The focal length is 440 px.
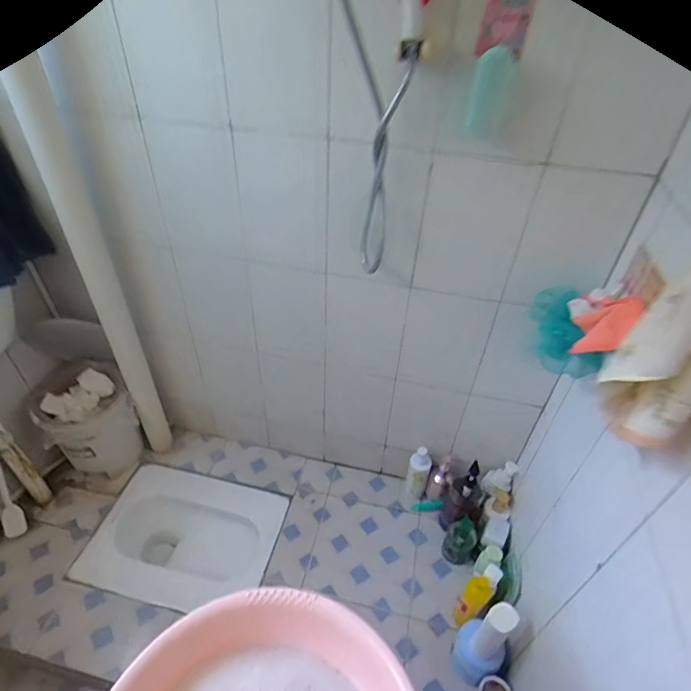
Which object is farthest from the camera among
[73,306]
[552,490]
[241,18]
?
[73,306]

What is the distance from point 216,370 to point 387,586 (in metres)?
0.755

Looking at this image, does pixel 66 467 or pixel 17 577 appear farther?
pixel 66 467

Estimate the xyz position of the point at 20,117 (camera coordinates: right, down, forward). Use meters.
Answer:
(-0.613, -0.430, 0.837)

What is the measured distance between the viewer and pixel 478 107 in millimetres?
766

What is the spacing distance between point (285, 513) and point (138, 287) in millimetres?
760

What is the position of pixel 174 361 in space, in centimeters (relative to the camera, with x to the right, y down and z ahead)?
(-50.0, 4.8, 129.6)

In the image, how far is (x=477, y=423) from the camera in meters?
1.211

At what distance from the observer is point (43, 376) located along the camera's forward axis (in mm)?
1250

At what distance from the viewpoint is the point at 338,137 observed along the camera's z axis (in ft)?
2.712

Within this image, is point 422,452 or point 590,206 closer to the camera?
point 590,206

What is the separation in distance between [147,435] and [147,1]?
111.7 centimetres

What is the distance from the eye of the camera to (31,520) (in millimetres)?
1233

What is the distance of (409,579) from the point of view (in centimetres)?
117.7

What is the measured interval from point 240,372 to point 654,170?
1069 mm

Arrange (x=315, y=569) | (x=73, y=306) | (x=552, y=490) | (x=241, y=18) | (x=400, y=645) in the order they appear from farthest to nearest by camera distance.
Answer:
(x=73, y=306) → (x=315, y=569) → (x=400, y=645) → (x=552, y=490) → (x=241, y=18)

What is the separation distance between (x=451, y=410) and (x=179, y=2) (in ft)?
3.468

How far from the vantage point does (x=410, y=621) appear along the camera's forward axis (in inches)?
43.56

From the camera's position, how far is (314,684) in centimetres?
54.5

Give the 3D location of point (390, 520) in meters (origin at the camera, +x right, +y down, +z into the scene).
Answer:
(0.131, 0.516, 1.304)

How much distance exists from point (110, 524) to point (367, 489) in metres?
0.746

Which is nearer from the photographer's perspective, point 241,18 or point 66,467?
point 241,18

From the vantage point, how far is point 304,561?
1.193m
